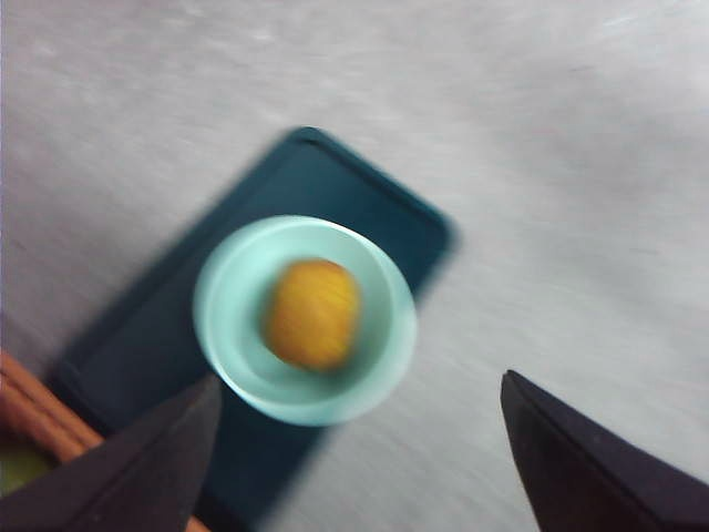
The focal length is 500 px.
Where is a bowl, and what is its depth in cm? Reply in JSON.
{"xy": [227, 295], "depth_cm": 31.2}
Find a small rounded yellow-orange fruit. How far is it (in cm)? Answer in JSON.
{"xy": [311, 314], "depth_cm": 30.6}
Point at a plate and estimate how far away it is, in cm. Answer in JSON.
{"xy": [249, 321], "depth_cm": 33.2}
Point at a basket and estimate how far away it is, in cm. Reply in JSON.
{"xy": [33, 410], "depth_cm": 24.9}
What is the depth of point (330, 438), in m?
0.325
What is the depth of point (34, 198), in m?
0.358
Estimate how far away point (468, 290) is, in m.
0.381
